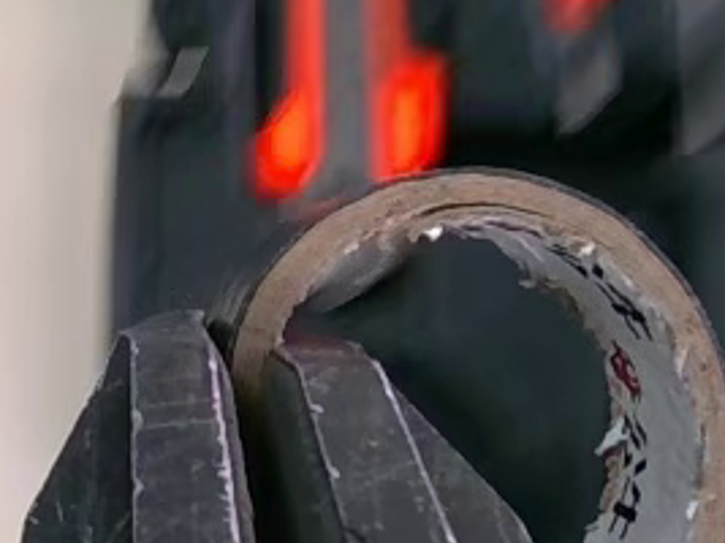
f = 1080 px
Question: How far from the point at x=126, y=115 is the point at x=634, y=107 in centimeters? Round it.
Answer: Roughly 8 cm

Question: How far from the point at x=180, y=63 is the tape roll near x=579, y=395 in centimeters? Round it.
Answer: Roughly 10 cm

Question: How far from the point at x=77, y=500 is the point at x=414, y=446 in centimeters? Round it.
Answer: Roughly 2 cm

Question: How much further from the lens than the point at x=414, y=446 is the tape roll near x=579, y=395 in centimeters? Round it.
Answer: Roughly 5 cm

